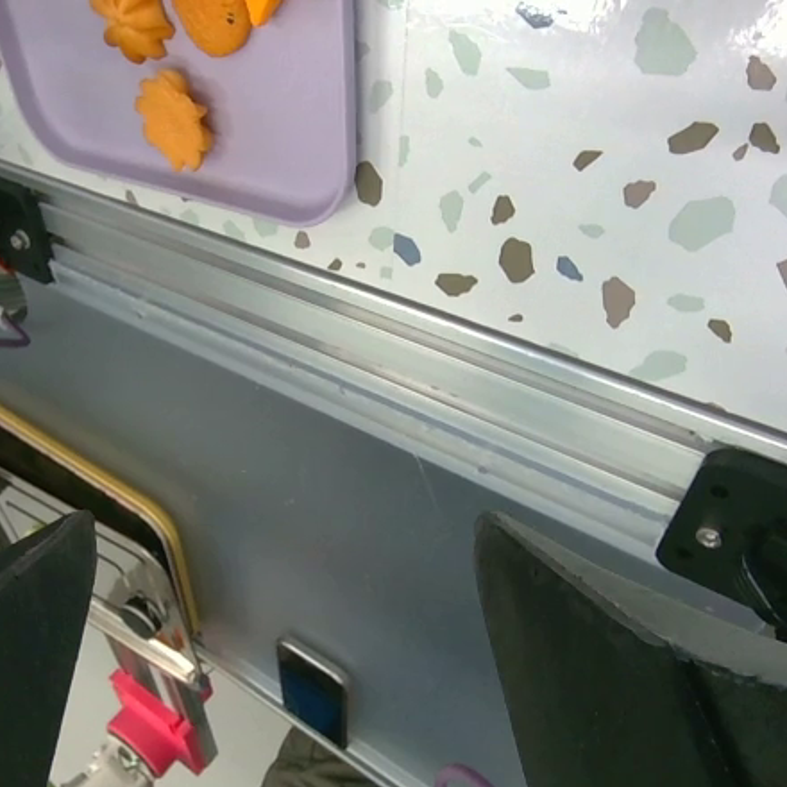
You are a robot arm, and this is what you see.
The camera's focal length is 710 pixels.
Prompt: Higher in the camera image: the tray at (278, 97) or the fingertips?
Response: The tray at (278, 97).

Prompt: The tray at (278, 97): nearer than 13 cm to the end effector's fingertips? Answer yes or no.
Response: No.

